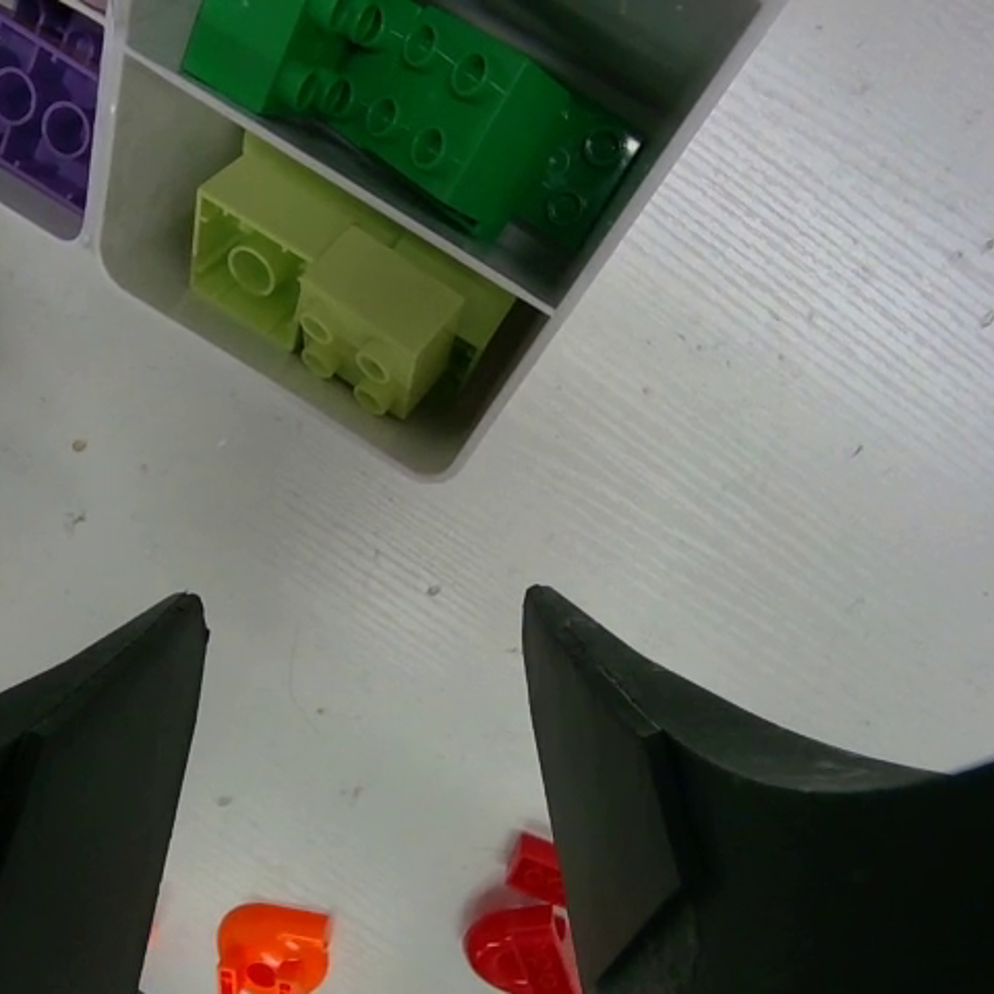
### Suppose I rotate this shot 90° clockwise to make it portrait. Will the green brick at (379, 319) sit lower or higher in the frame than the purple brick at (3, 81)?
lower

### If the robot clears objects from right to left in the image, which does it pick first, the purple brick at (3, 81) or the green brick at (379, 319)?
the green brick

